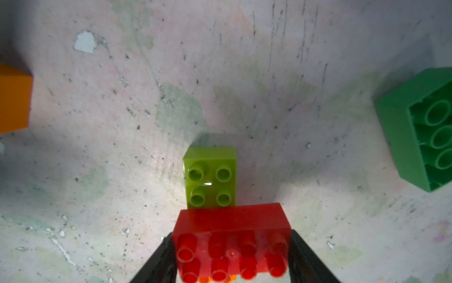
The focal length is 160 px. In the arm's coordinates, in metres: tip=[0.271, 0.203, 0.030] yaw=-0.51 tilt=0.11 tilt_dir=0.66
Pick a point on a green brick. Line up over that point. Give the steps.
Green brick: at (413, 110)
Spot straight below the gripper: (229, 237)
Gap right in the image ≈ 0.098 m
Gap up in the image ≈ 0.069 m
Image right, in the arm's axes = (cos(yaw), sin(yaw)) = (cos(-0.51), sin(-0.51)) = (0.873, -0.488)
Image up, in the arm's axes = (-sin(yaw), cos(yaw)) = (0.488, 0.873)
Move = gap right * image right + gap up * image up = 0.098 * (0.873, -0.488) + 0.069 * (0.488, 0.873) = (0.119, 0.012) m
Target = tip + move = (0.271, 0.203) + (0.119, 0.012) = (0.390, 0.215) m
Length of the move = sqrt(0.119^2 + 0.012^2) = 0.120 m
Already lined up (within 0.02 m)? 0.120 >= 0.02, so no
